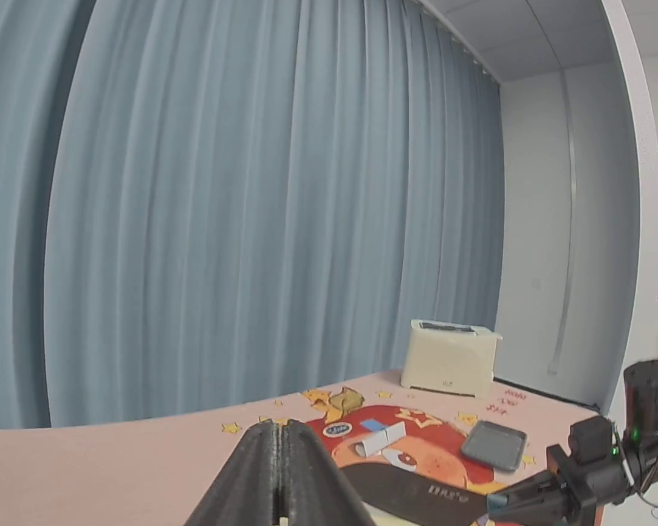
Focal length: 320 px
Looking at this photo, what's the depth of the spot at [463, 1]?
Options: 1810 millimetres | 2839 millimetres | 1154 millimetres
1810 millimetres
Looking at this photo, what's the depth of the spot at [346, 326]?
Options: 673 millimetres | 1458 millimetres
1458 millimetres
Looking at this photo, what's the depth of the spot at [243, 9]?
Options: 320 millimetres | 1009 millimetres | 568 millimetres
1009 millimetres
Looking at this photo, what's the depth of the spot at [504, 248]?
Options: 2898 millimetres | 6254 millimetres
2898 millimetres
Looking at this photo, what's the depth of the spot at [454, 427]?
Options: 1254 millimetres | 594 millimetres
594 millimetres
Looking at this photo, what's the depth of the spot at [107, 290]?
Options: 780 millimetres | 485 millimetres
780 millimetres
